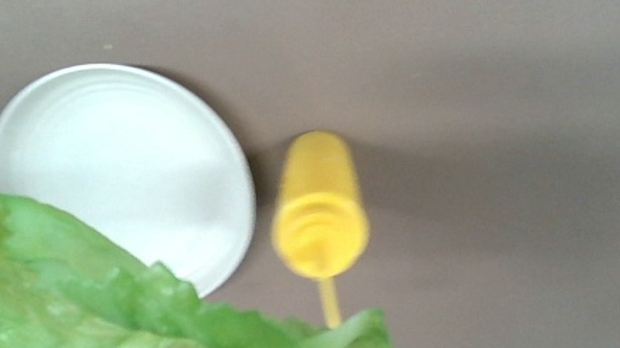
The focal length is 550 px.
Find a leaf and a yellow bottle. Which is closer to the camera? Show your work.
Leaf: pixel (149, 337), depth ≈ 15.8 cm
Yellow bottle: pixel (320, 211), depth ≈ 27.7 cm
Depths: 15.8 < 27.7
Closer to the camera: leaf
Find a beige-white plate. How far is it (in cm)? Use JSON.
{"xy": [119, 171], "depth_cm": 42.0}
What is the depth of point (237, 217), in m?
0.42
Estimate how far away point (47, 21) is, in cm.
37.9
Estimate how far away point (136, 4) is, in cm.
37.3
